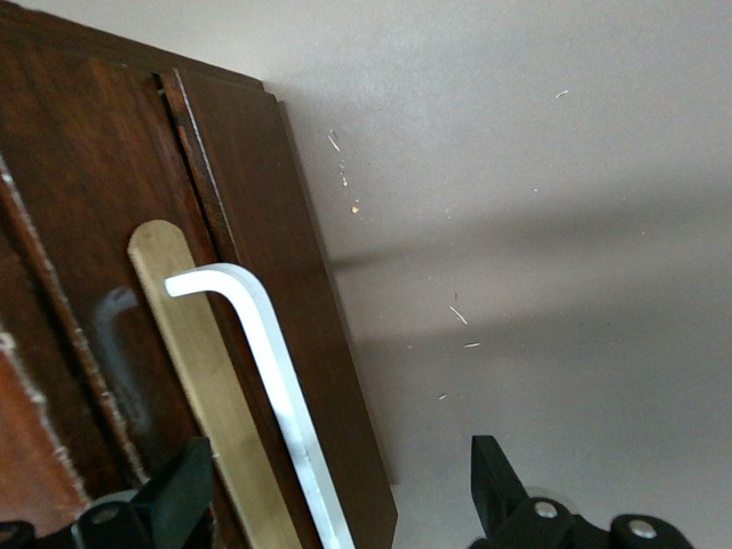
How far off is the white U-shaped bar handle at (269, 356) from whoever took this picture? approx. 15.8 cm
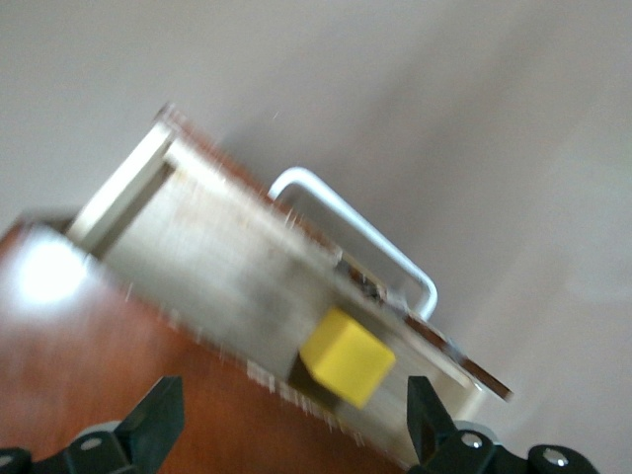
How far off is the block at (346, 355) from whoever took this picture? approx. 28.4 cm
